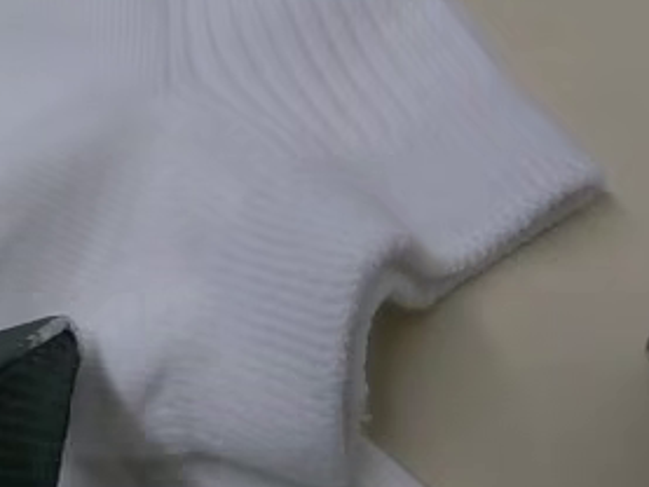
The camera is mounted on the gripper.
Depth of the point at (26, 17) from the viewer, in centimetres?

13.0 cm

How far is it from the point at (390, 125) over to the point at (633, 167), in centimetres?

3.1 cm

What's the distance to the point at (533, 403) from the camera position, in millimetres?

105 mm

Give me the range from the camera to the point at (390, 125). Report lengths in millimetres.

115 mm

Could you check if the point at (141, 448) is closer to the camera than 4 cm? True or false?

false

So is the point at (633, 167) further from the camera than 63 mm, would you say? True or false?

true

